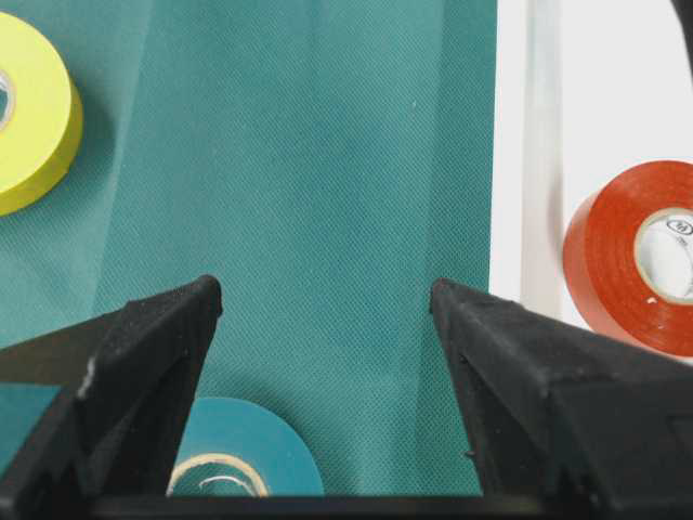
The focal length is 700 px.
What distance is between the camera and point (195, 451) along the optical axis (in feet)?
0.747

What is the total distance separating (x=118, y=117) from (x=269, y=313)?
0.095m

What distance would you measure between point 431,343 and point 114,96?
15.3cm

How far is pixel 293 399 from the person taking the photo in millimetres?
251

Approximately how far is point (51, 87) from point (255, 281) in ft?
0.327

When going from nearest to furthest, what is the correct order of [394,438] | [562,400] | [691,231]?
1. [562,400]
2. [394,438]
3. [691,231]

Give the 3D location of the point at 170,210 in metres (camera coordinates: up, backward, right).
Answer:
(0.022, -0.262, -0.064)

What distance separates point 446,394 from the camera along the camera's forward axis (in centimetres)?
25.6

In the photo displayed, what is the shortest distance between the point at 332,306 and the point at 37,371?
17.1cm

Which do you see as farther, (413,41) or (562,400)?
(413,41)

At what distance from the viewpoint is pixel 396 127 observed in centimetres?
27.8

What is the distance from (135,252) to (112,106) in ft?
0.193

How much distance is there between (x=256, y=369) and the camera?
25.2 centimetres

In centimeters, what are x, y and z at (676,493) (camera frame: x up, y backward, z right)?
(-2.5, -7.8, 3.7)

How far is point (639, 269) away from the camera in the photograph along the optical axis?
24.7 cm

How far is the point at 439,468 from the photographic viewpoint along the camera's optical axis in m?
0.250

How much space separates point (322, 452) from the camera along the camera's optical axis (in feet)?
0.813

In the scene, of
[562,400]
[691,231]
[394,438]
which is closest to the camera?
[562,400]

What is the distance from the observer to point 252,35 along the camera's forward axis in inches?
11.09

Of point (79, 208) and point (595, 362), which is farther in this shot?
point (79, 208)

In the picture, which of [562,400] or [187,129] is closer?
[562,400]

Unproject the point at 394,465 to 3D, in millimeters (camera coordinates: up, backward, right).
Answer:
(-69, -249, 19)
